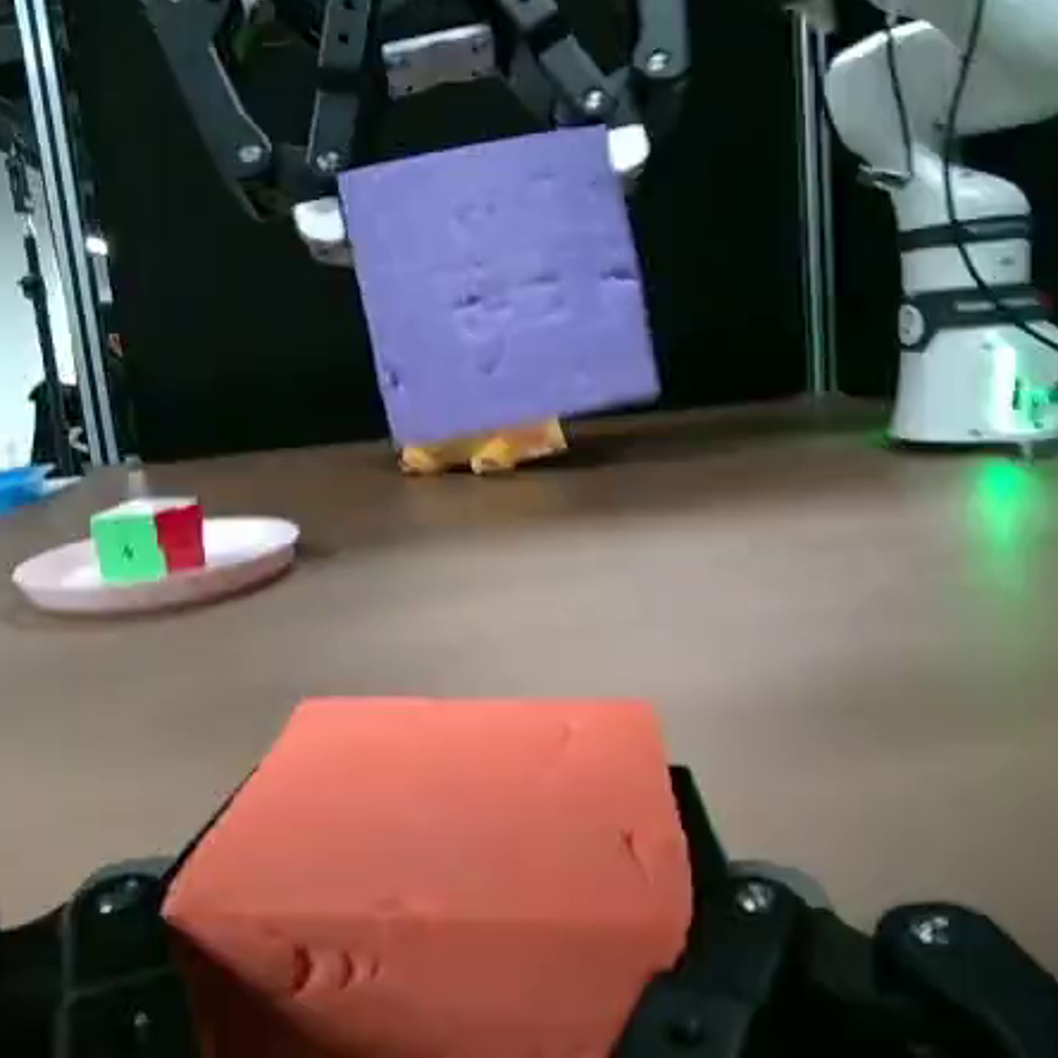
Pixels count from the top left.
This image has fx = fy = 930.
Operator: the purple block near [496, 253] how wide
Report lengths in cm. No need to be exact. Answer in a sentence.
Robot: Side to side, the width of the purple block near [496, 253] is about 8 cm.
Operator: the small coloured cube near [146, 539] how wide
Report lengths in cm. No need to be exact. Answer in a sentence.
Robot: Side to side, the width of the small coloured cube near [146, 539] is about 6 cm.
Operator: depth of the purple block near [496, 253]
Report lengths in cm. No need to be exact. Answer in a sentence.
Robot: In this image, the depth of the purple block near [496, 253] is roughly 28 cm.
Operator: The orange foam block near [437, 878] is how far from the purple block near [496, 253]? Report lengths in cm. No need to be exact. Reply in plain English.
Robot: Straight-line distance, the purple block near [496, 253] to the orange foam block near [437, 878]: 21 cm.
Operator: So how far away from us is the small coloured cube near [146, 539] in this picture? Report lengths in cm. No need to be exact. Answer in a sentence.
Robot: The distance between the lens and the small coloured cube near [146, 539] is 58 cm.
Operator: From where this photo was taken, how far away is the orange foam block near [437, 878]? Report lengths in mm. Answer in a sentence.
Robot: The camera is separated from the orange foam block near [437, 878] by 107 mm.
